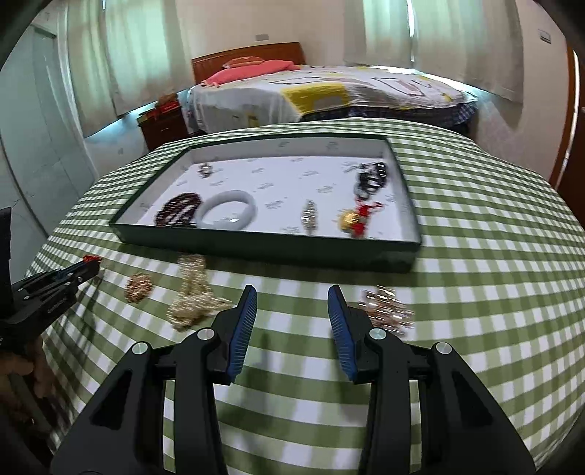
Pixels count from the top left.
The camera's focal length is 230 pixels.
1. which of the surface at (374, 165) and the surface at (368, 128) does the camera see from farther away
the surface at (368, 128)
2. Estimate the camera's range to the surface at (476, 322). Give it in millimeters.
approx. 117 mm
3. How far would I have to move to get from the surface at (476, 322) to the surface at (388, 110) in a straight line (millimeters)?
approx. 825 mm
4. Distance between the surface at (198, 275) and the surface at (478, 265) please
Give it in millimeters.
approx. 248 mm
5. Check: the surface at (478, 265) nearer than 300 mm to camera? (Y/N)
Y
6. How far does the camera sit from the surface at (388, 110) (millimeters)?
approx. 700 mm
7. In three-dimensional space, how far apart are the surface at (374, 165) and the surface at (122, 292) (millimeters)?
approx. 324 mm
